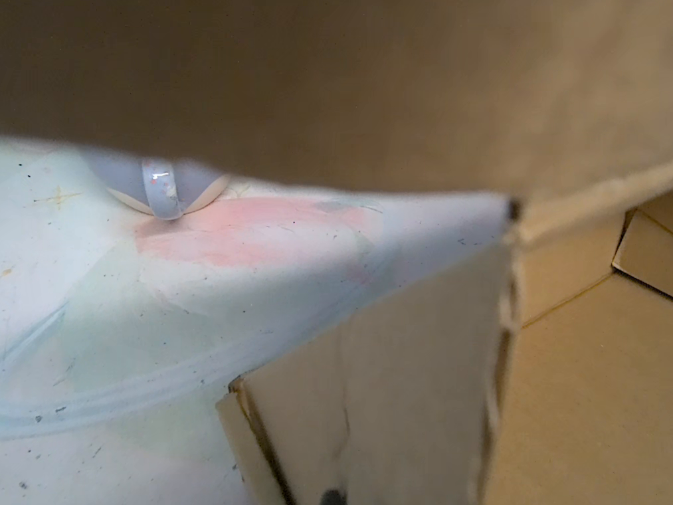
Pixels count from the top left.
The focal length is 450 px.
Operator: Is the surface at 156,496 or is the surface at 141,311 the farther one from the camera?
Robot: the surface at 141,311
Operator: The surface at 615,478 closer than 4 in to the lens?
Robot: nope
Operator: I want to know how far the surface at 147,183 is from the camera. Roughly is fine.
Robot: 10 in
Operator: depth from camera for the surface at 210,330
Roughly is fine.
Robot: 10 in
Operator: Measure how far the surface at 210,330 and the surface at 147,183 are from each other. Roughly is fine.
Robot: 3 in
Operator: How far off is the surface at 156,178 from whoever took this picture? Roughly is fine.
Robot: 10 in
